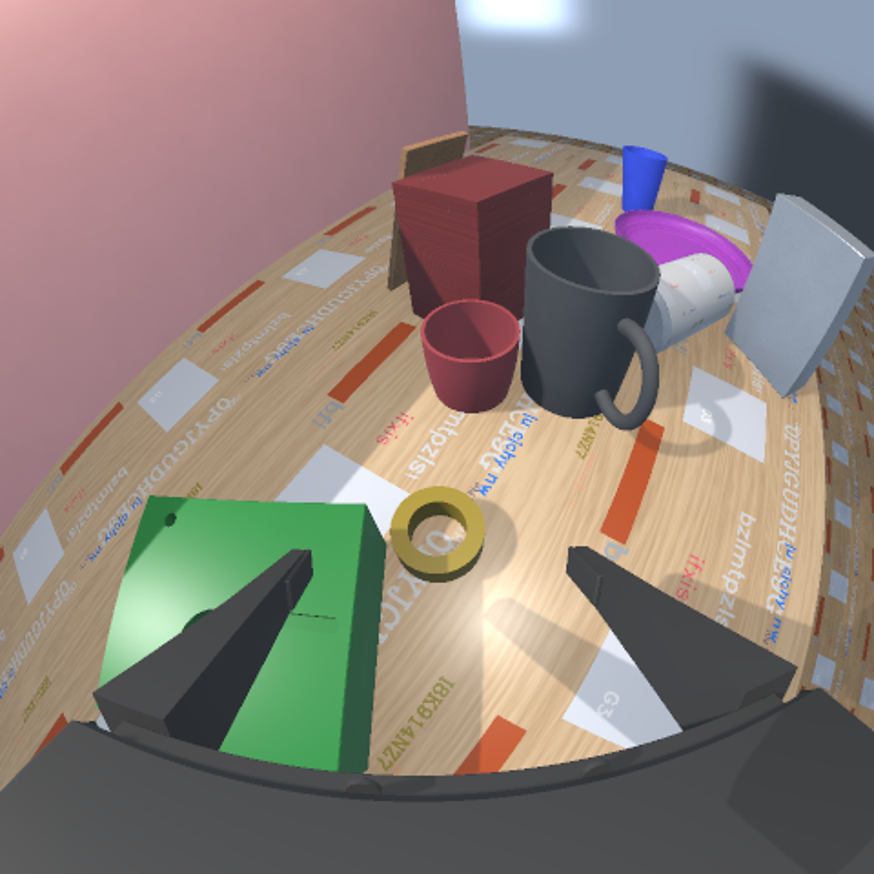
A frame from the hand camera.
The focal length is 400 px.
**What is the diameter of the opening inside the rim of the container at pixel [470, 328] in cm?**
6.0 centimeters.

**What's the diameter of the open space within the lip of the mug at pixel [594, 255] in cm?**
7.5 centimeters.

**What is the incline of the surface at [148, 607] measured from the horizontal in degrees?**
0°.

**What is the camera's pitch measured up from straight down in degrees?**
36°.

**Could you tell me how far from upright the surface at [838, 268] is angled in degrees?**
0°.

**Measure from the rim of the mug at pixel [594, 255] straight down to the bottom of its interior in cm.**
10.1 centimeters.

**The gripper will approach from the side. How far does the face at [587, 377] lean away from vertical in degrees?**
2°.

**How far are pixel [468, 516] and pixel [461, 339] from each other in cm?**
14.2 centimeters.

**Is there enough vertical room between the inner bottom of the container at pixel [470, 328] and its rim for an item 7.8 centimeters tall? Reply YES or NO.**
NO.

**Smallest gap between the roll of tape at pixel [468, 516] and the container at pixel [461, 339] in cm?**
6.6 centimeters.

